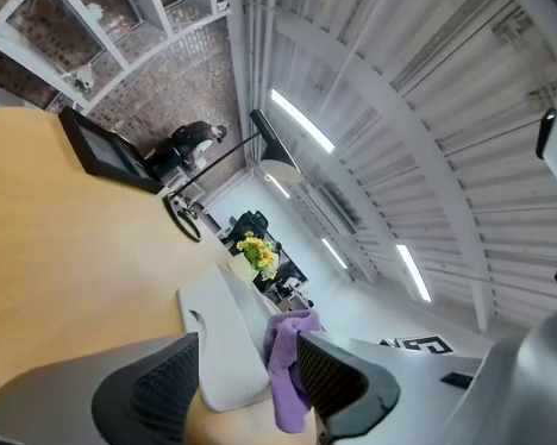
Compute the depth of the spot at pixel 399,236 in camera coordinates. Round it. 324 cm, roughly.
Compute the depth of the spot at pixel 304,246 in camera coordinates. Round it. 536 cm, roughly.
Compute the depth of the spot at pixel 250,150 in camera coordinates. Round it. 526 cm, roughly.
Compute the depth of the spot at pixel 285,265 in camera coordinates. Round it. 525 cm, roughly.
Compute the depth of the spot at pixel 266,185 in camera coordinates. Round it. 541 cm, roughly.
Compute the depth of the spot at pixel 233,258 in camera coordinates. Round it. 70 cm, roughly.
